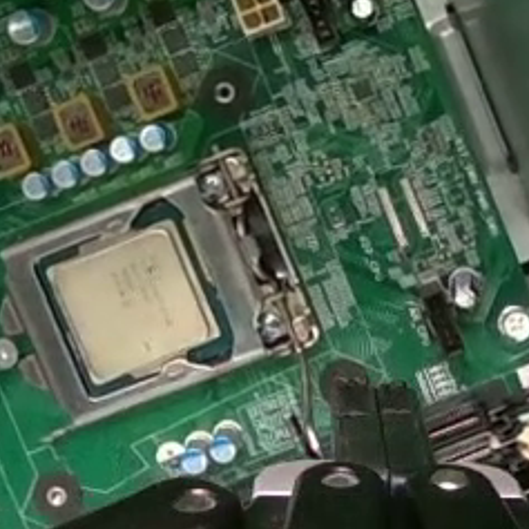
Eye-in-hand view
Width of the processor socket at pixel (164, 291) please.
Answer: 4.6cm.
